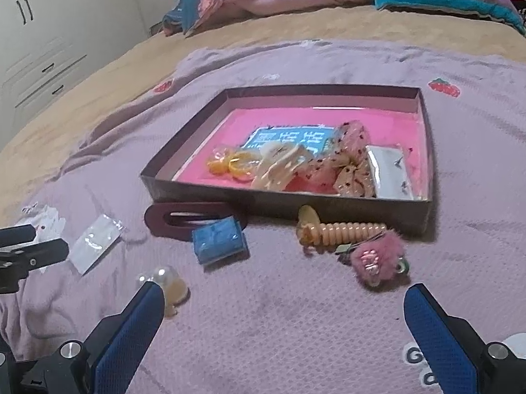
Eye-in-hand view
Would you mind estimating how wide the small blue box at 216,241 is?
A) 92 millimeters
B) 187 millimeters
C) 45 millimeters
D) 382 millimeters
C
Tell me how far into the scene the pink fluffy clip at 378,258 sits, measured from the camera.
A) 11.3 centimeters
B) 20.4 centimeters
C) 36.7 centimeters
B
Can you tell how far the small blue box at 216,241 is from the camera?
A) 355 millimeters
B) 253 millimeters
B
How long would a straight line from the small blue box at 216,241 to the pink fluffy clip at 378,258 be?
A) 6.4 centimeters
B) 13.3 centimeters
B
